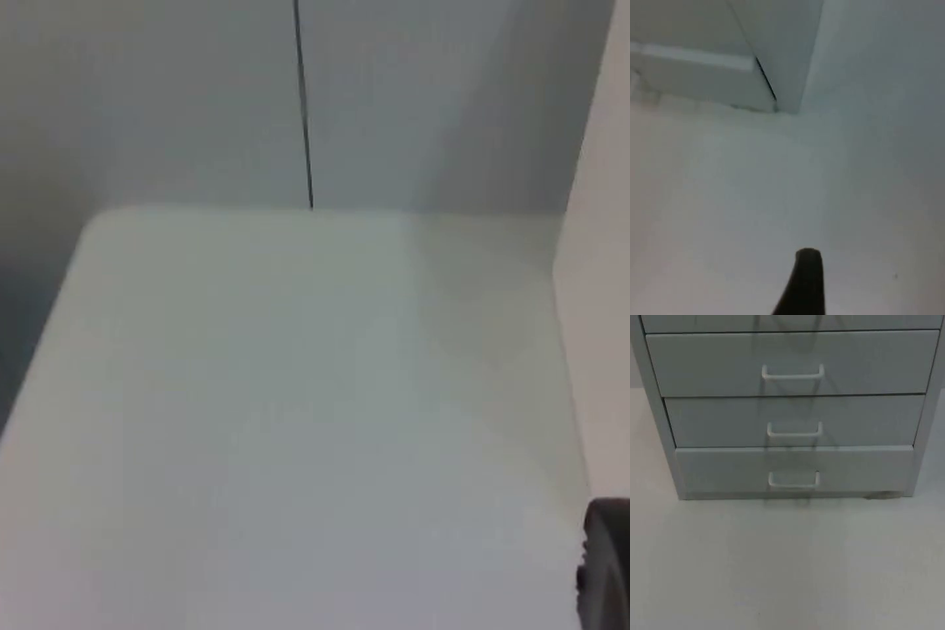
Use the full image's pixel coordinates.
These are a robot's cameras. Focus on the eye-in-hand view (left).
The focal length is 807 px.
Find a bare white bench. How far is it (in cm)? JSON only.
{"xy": [288, 437], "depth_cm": 60.4}
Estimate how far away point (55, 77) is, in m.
0.673
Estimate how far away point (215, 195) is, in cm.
76.4
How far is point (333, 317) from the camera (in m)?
0.681
